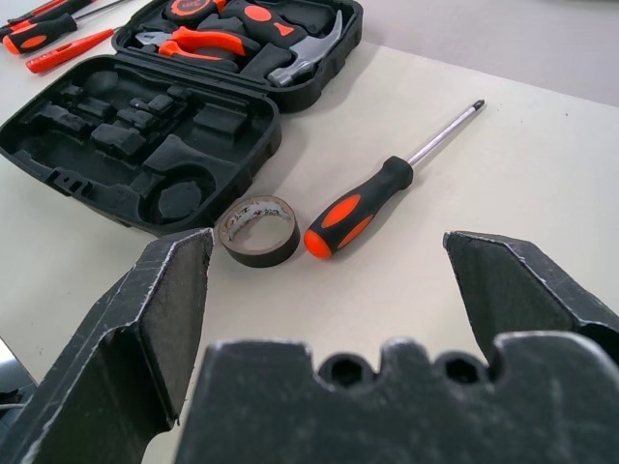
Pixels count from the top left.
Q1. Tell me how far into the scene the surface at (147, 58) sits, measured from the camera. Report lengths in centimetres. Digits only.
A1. 36.2

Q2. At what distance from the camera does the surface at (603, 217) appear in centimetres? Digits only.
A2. 24.1

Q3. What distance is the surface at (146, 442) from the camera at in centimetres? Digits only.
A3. 6.6

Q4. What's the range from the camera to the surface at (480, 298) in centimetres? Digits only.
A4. 8.8

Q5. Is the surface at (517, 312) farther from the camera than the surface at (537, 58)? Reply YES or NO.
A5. NO.

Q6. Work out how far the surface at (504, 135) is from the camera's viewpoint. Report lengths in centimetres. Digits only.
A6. 28.7

